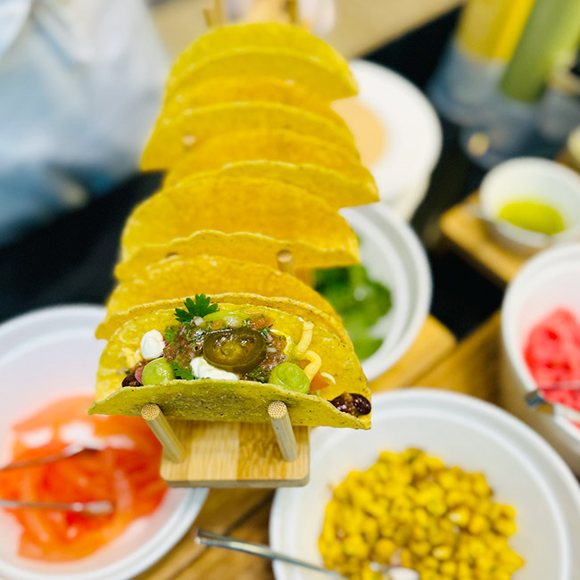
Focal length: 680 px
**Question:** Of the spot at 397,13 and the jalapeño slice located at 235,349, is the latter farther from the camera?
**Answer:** no

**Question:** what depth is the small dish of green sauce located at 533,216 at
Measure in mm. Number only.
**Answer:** 618

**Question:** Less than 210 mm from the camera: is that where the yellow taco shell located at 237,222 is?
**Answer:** no

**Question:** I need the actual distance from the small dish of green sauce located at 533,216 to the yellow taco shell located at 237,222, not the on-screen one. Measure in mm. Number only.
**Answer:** 336

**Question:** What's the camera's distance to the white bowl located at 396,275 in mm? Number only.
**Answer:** 536

